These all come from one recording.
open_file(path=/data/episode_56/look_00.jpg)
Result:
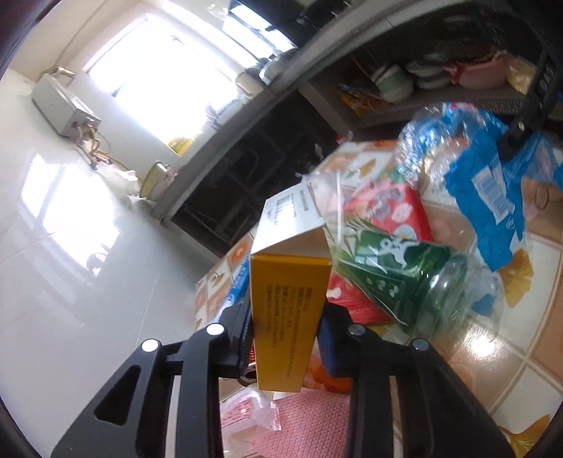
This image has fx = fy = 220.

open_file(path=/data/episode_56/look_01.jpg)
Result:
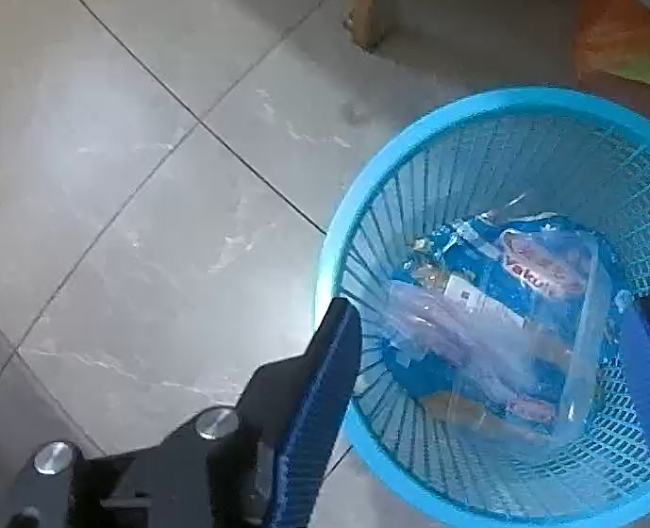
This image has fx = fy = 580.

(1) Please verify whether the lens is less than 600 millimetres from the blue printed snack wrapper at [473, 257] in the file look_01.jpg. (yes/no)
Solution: yes
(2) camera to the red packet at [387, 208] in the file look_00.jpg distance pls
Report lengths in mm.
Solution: approximately 251 millimetres
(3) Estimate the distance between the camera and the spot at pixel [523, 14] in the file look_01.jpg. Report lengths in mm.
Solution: approximately 511 millimetres
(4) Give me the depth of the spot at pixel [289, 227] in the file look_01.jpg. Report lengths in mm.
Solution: approximately 513 millimetres
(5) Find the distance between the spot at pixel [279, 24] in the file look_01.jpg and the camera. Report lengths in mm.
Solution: approximately 540 millimetres
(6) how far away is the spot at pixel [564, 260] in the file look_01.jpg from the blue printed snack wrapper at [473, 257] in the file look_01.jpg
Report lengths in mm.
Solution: approximately 70 millimetres
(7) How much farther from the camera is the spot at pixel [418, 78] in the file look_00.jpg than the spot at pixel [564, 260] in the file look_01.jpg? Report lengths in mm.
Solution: 146 millimetres
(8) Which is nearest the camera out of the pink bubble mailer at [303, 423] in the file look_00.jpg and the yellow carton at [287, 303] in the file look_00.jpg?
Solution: the yellow carton
